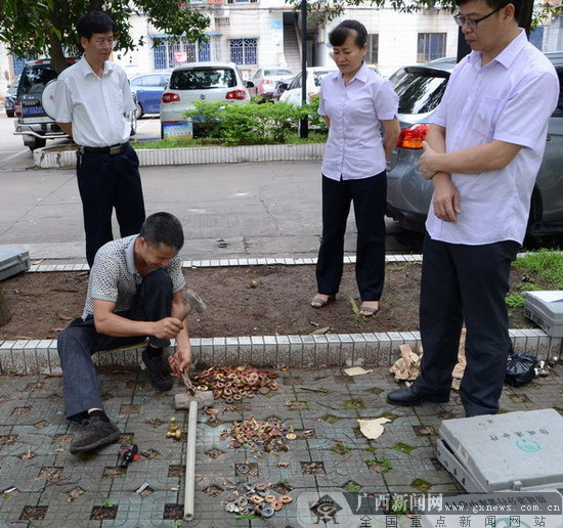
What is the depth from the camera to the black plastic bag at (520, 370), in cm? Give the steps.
Opposite edges: (518, 352), (518, 387)
Physical size across the line of sight ≈ 19.3 cm
Size in the image = 387 - 352 = 35 px
Focal length ≈ 660 px
Distance from the camera = focal length · physical size / size in the image = 660 · 19.3 / 35 = 363.9 cm
